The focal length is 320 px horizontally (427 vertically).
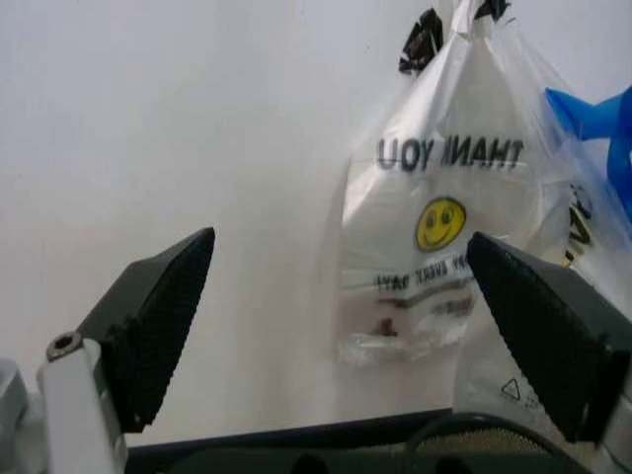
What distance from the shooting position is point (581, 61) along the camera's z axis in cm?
46.2

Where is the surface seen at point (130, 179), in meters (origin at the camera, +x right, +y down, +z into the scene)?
(-0.252, -0.065, 0.438)

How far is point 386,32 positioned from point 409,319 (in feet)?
1.022

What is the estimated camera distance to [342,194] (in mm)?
479

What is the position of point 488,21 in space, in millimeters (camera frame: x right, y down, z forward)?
(234, -223, 428)

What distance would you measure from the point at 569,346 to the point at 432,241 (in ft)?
1.397

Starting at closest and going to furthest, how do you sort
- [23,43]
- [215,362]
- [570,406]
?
[570,406] → [23,43] → [215,362]

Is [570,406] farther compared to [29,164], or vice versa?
[29,164]

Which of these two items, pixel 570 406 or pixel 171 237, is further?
pixel 171 237

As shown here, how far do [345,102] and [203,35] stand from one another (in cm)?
19.2

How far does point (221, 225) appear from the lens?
0.474 meters

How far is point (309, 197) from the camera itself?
47.6cm

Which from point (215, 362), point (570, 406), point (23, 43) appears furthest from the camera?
point (215, 362)

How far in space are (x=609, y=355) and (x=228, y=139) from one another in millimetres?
428

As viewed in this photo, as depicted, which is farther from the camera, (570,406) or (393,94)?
(393,94)

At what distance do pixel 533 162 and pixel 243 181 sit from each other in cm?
42.8

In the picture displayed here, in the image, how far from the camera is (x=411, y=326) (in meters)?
0.503

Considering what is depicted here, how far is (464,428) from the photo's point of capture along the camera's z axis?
623 mm

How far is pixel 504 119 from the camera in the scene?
45.6cm

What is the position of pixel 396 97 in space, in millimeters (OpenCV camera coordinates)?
(114, -152, 447)

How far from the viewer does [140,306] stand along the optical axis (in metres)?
0.082

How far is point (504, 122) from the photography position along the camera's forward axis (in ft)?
1.499

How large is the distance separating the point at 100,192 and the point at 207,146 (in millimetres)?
156
